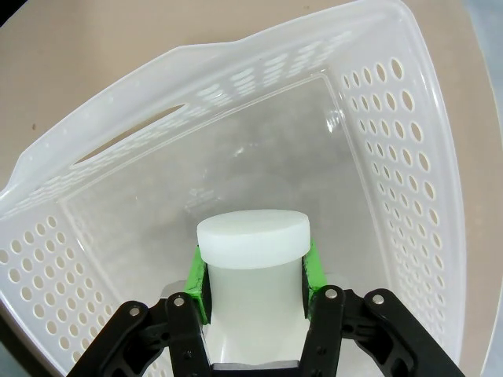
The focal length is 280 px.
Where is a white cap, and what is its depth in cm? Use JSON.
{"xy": [255, 239], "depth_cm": 11.6}
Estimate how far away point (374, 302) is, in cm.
9.1
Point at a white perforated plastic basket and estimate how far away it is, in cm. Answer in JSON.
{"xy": [315, 115], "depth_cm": 14.9}
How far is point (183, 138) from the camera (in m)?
0.152
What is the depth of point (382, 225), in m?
0.165
